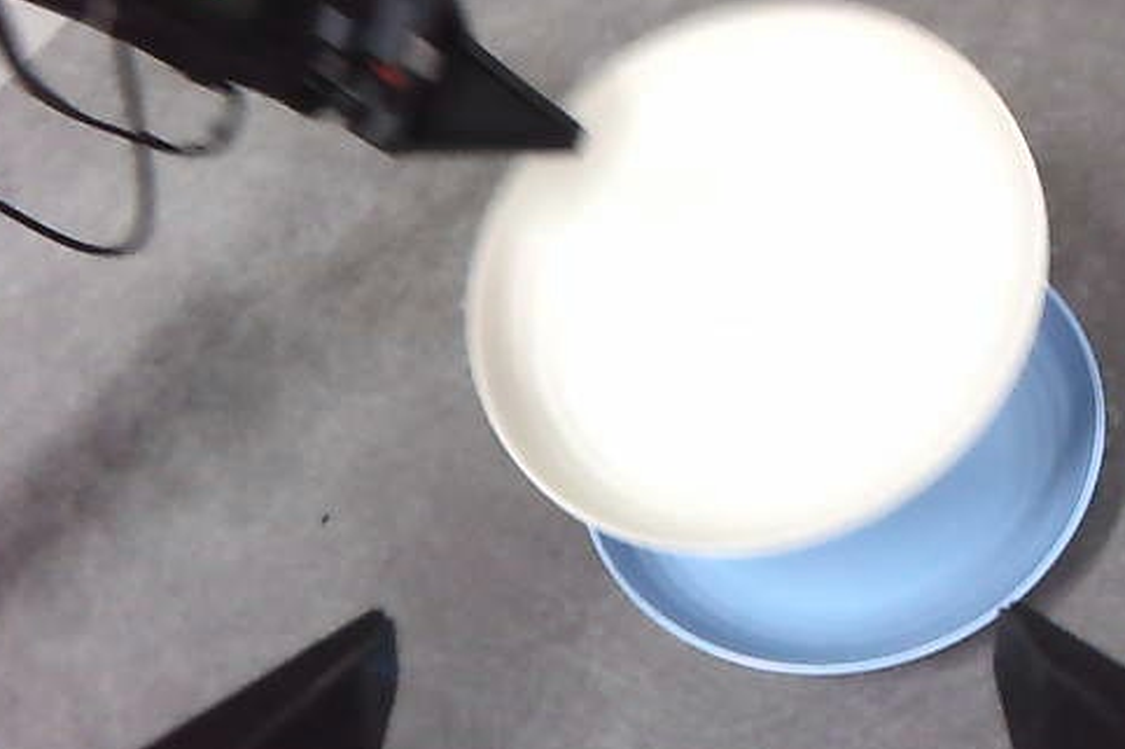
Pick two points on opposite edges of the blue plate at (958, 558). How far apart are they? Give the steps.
Real size ≈ 16.8 cm
Opposite edges: (679, 636), (1104, 416)
Apparent size = √((1104 - 679)² + (636 - 416)²) = 479 px
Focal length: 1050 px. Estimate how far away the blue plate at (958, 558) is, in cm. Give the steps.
Depth = focal length · real size / apparent size = 1050 · 16.8 / 479 = 36.8 cm
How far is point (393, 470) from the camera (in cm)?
47.3
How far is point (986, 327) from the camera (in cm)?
33.1
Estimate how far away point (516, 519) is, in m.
0.44
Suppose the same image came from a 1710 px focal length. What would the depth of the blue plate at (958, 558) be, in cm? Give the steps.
Depth = focal length · real size / apparent size = 1710 · 16.8 / 479 = 60.0 cm
